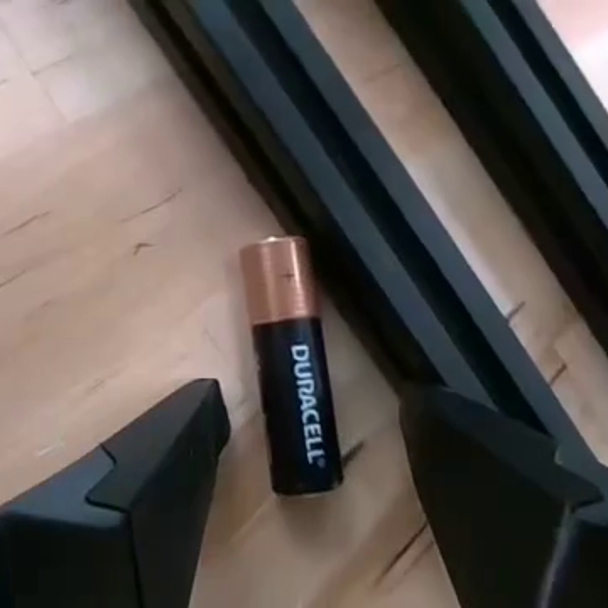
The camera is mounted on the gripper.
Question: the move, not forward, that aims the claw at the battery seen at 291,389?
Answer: 0.6 cm left, 0.5 cm up.

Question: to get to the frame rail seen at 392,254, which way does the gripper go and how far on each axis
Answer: 1.4 cm right, 2.7 cm up, 0.8 cm forward.

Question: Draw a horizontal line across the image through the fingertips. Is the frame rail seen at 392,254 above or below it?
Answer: Above.

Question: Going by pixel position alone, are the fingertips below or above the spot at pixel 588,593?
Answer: Above.

